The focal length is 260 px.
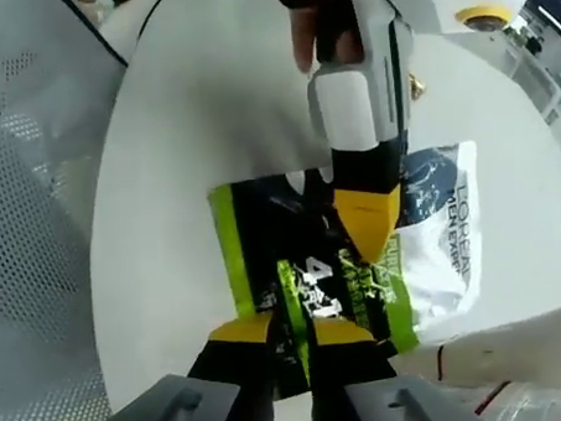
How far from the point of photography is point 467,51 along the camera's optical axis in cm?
49.2

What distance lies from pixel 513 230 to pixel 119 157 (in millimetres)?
371

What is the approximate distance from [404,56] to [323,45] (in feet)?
0.169

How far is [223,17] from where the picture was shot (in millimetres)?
250

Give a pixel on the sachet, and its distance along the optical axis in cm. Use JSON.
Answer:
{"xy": [327, 261], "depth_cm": 14.3}

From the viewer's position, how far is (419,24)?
8.9 cm

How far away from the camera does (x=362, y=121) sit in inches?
3.50

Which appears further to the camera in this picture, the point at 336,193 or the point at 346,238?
the point at 346,238

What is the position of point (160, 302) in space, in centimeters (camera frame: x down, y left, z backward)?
(4.7, 6.1, -11.8)

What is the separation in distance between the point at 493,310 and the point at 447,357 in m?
0.117

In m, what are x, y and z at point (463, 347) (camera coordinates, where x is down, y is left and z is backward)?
(0.066, -0.085, -0.089)

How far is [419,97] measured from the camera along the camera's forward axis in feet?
0.849

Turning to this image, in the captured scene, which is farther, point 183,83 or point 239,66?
point 239,66

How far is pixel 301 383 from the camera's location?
11.4cm

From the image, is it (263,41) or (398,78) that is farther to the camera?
(263,41)

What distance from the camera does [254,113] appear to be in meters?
0.185

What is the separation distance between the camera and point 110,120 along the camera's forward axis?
15.6cm

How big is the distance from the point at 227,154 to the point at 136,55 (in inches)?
6.14
